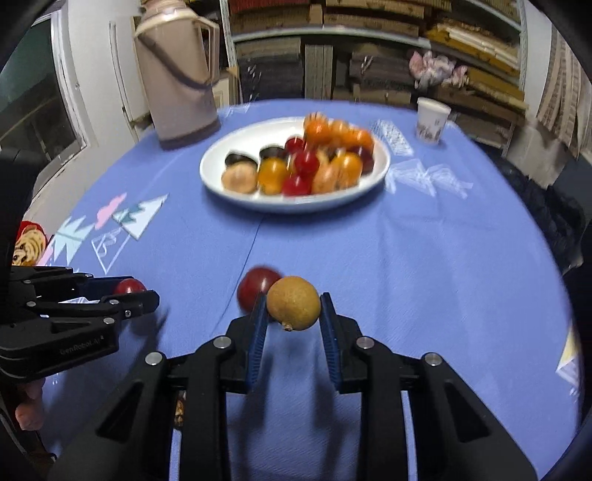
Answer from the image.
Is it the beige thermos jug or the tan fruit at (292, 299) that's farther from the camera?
The beige thermos jug is the farther one.
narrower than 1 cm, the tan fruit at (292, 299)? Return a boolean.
false
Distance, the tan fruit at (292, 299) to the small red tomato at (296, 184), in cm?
It comes to 15.4 cm.
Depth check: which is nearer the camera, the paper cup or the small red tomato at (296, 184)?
I'd say the small red tomato.
